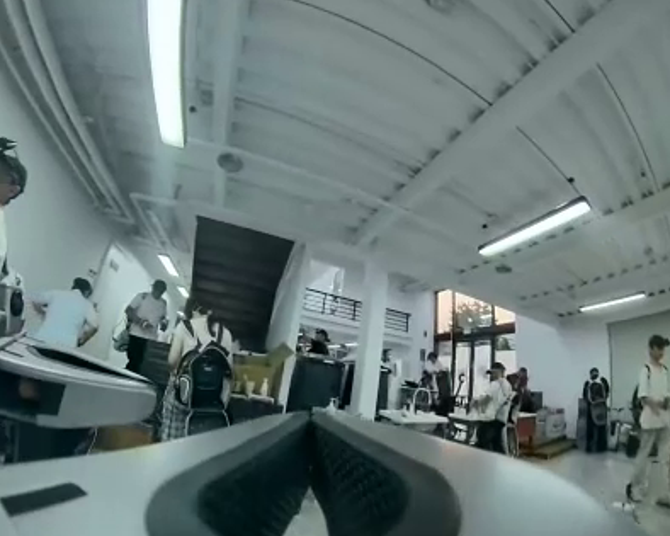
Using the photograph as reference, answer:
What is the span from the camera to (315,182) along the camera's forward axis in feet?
8.291

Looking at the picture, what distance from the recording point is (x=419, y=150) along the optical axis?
201.4 centimetres

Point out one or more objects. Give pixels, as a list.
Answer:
- person (655, 414)

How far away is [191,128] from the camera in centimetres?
188.8

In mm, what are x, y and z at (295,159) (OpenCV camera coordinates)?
(-353, -1003, 2252)

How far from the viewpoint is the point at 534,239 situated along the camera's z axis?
9.354 ft

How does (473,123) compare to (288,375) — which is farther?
(288,375)

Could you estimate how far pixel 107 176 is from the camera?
192.5cm

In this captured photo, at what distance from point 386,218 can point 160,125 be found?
2.153 metres

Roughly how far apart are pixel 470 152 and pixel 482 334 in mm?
5018

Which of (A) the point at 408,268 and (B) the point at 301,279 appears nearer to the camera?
(B) the point at 301,279

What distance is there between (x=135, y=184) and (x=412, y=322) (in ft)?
18.301

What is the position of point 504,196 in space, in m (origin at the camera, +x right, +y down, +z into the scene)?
(1.677, -0.715, 2.308)

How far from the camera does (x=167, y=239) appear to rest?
3.435 m

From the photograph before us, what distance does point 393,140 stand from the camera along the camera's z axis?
6.420ft

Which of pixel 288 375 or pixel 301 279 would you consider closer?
pixel 288 375

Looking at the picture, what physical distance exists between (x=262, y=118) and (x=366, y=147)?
0.870 m

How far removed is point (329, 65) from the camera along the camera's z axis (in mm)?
1428
